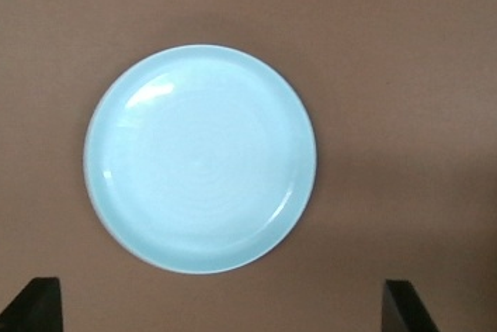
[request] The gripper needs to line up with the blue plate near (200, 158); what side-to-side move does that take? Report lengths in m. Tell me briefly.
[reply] 0.037 metres left to line up with the blue plate.
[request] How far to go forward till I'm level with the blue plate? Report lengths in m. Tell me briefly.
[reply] That'd be 0.293 metres.
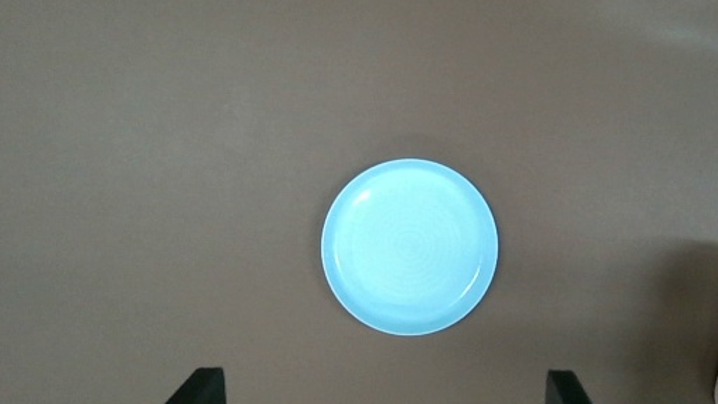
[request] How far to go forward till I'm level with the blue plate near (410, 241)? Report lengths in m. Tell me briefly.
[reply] That'd be 0.422 metres.
